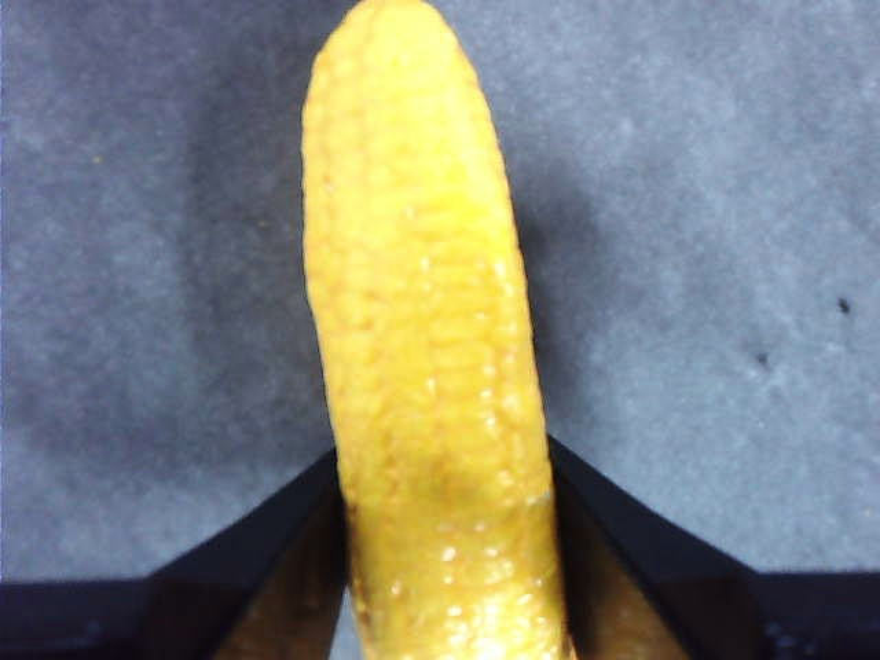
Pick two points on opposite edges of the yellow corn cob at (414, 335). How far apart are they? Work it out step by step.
Actual size ~ 3.5 cm
Opposite edges: (321, 348), (528, 320)
Size in the image = sqrt((528 - 321)**2 + (348 - 320)**2) = 209 px
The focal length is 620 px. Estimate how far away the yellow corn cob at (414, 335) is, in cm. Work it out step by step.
Distance from the camera = focal length * actual size / size in the image = 620 * 3.5 / 209 = 10.4 cm
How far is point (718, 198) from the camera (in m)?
0.147
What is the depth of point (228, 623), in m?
0.074
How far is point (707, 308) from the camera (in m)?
0.150
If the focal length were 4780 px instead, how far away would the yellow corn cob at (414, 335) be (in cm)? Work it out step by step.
Distance from the camera = focal length * actual size / size in the image = 4780 * 3.5 / 209 = 80.0 cm
